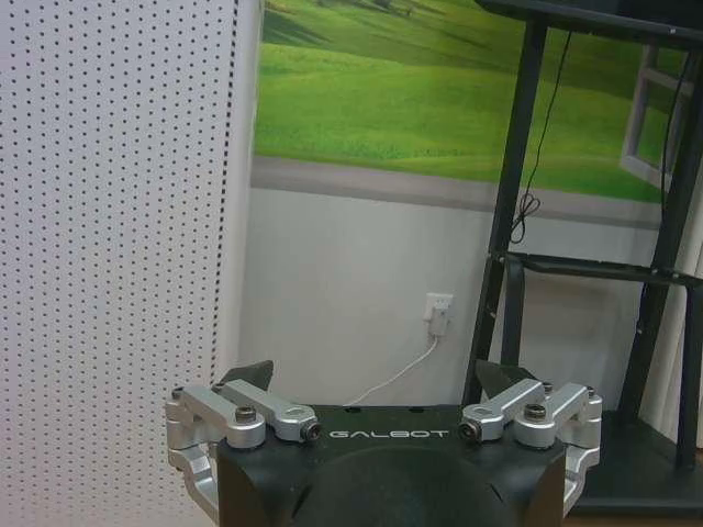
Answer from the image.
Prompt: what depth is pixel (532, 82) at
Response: 109 centimetres

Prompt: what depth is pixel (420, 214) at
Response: 124 centimetres

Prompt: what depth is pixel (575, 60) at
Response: 122 centimetres

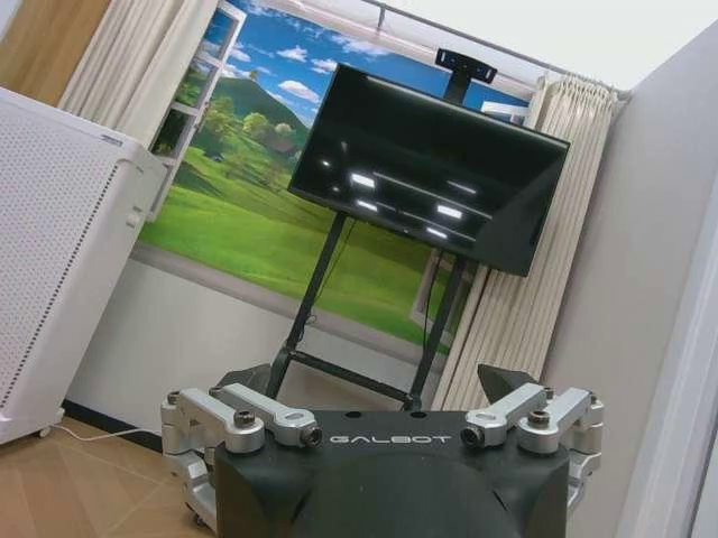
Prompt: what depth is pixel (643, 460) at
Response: 106 centimetres

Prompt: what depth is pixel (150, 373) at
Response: 181 centimetres

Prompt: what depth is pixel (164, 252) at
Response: 187 centimetres

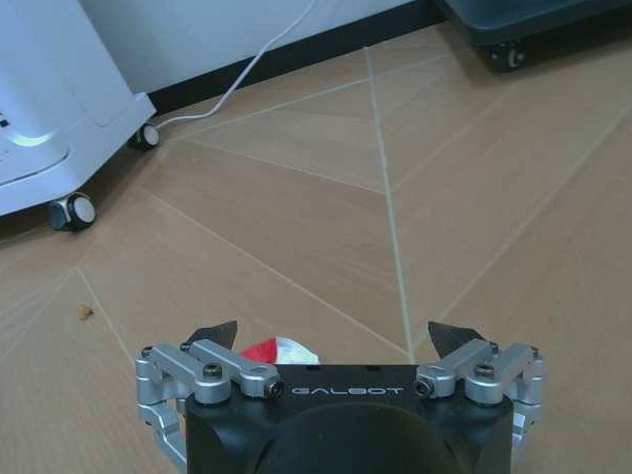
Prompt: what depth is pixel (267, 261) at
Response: 40 centimetres

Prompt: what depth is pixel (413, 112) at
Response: 56 centimetres

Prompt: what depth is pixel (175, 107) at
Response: 103 centimetres

